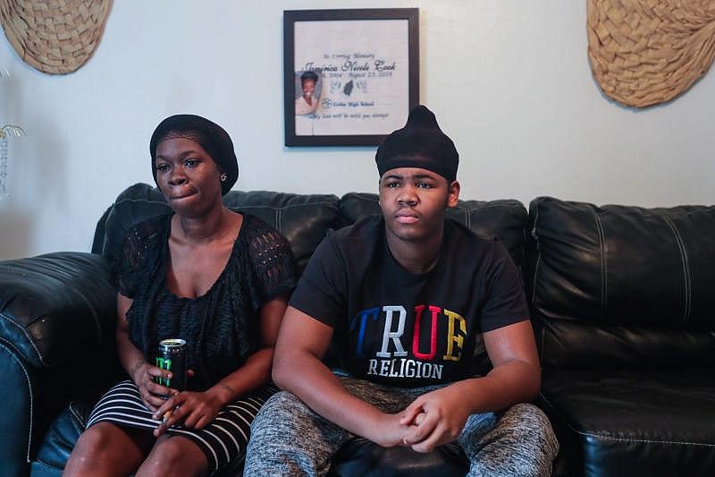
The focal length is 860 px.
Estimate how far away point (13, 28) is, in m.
2.955
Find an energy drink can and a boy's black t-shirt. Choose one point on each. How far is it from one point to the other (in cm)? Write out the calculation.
Energy drink can: at (172, 362), depth: about 192.9 cm
Boy's black t-shirt: at (410, 303), depth: about 209.2 cm
Difference across the image: about 55.9 cm
Depth difference = 209.2 - 192.9 = 16.3 cm
Distance = sqrt(difference across the image^2 + depth difference^2) = sqrt(55.9^2 + 16.3^2) = 58.2 cm
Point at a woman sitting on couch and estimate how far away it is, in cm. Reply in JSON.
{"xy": [190, 305], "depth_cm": 217.2}
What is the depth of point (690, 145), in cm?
290.3
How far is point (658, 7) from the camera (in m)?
2.830
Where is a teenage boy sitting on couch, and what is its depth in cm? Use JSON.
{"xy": [407, 334], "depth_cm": 208.7}
